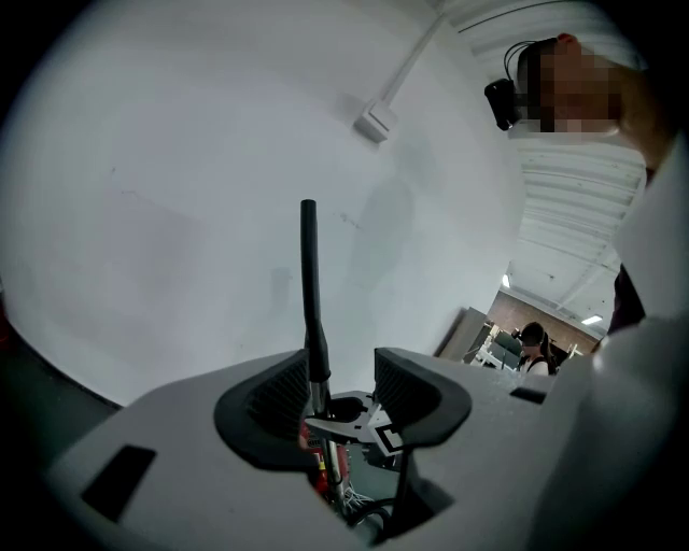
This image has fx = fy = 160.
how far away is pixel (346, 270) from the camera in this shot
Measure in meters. 0.440 meters.
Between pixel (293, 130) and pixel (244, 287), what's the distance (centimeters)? 36.0 centimeters.
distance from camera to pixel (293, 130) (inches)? 10.5 inches.
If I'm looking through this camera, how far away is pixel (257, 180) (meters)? 0.277 meters.
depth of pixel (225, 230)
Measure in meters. 0.282 meters.
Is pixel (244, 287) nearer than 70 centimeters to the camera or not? Yes.
